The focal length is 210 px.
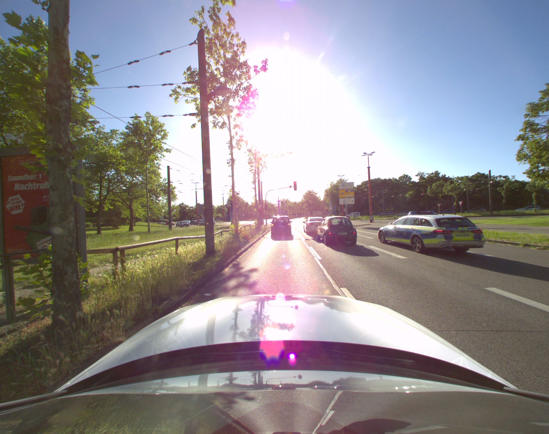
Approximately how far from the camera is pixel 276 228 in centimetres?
1672

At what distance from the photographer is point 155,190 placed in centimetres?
3229

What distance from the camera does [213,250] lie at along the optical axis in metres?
7.57

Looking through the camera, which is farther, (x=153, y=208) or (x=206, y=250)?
(x=153, y=208)

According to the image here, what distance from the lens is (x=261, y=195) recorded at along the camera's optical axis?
48.8 m

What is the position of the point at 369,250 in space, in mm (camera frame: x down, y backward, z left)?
(1488, -9026, -3998)

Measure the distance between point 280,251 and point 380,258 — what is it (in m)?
4.11

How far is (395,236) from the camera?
979cm

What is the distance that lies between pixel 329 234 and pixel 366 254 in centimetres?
275

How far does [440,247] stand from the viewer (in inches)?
277

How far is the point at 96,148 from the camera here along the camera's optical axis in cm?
278

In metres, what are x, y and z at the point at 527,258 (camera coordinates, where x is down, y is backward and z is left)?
(1.35, -6.59, -7.99)

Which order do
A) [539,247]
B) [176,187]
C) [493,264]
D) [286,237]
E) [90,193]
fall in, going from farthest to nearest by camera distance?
[176,187]
[286,237]
[539,247]
[493,264]
[90,193]

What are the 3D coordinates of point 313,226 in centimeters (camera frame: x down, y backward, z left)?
(89, -1687, -292)

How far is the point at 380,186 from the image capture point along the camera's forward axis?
70922 mm

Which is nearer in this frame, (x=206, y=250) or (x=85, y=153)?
(x=85, y=153)

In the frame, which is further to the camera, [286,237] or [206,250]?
[286,237]

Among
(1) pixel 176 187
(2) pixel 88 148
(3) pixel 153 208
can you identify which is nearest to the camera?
(2) pixel 88 148

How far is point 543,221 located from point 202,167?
28.0m

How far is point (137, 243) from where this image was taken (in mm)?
5266

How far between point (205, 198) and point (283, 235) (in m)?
10.2

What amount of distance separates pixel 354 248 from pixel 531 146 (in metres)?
18.4

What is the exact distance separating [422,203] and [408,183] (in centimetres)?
791
